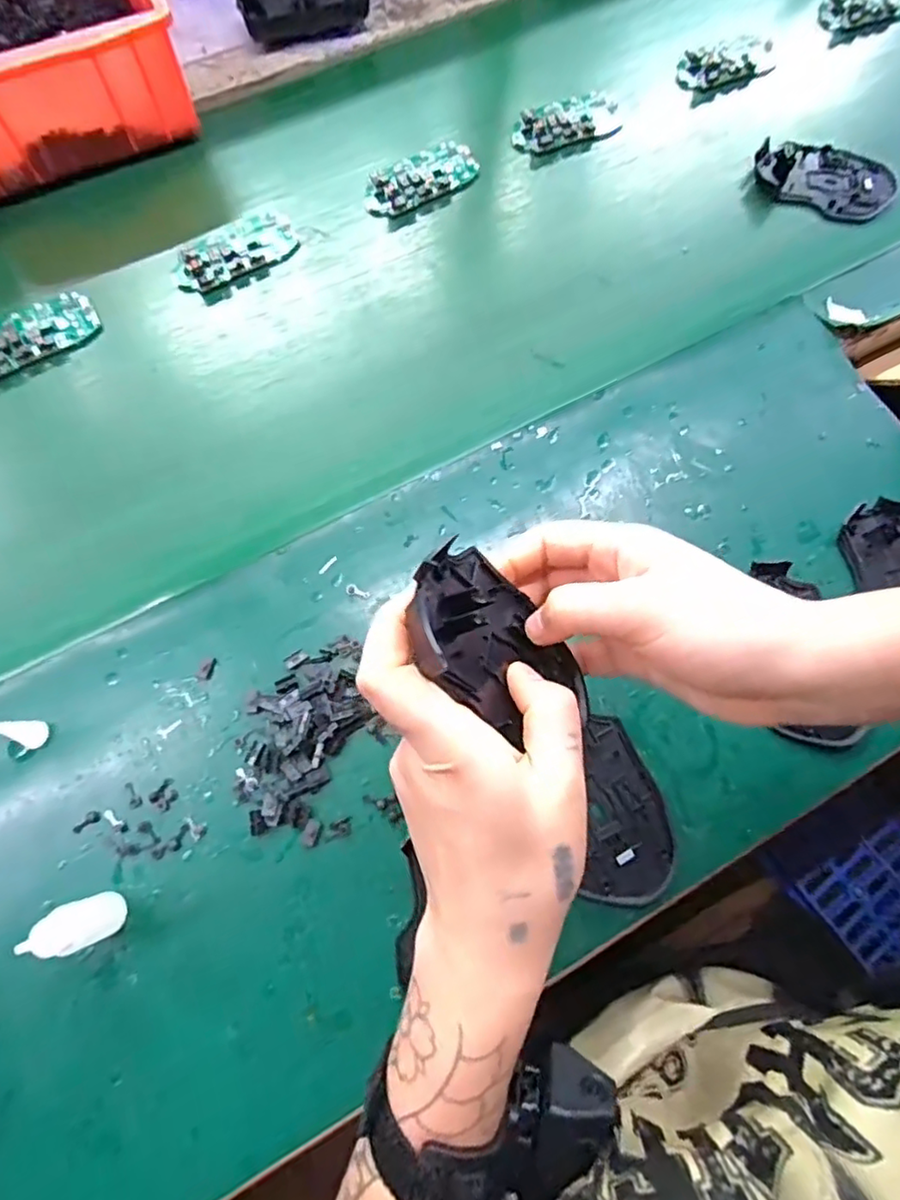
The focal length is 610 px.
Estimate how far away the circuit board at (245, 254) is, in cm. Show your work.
Edge pixels: (176, 280), (292, 228)
Physical size ≈ 9.8 cm
Apparent size = sqrt((292 - 176)^2 + (280 - 228)^2) = 127 px
Depth = focal length * physical size / apparent size = 610 * 9.8 / 127 = 47.1 cm
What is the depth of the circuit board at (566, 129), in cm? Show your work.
Edge pixels: (511, 140), (618, 110)
Physical size ≈ 9.5 cm
Apparent size = sqrt((618 - 511)^2 + (140 - 110)^2) = 111 px
Depth = focal length * physical size / apparent size = 610 * 9.5 / 111 = 52.2 cm
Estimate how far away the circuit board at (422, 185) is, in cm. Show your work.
Edge pixels: (366, 208), (477, 160)
Physical size ≈ 9.8 cm
Apparent size = sqrt((477 - 366)^2 + (208 - 160)^2) = 121 px
Depth = focal length * physical size / apparent size = 610 * 9.8 / 121 = 49.4 cm
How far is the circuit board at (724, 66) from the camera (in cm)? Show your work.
Edge pixels: (675, 77), (771, 54)
Physical size ≈ 8.8 cm
Apparent size = sqrt((771 - 675)^2 + (77 - 54)^2) = 99 px
Depth = focal length * physical size / apparent size = 610 * 8.8 / 99 = 54.2 cm
